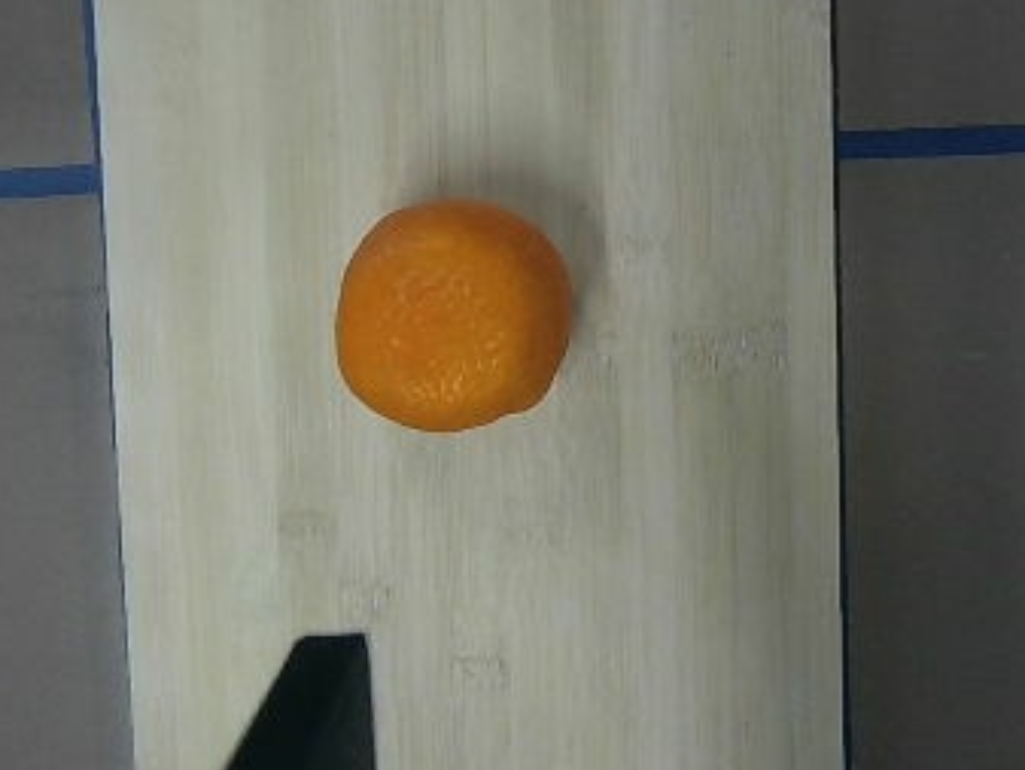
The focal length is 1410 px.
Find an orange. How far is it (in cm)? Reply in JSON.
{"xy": [454, 318], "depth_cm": 41.2}
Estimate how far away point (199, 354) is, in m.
0.469
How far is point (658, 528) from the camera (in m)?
0.476
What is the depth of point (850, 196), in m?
0.476
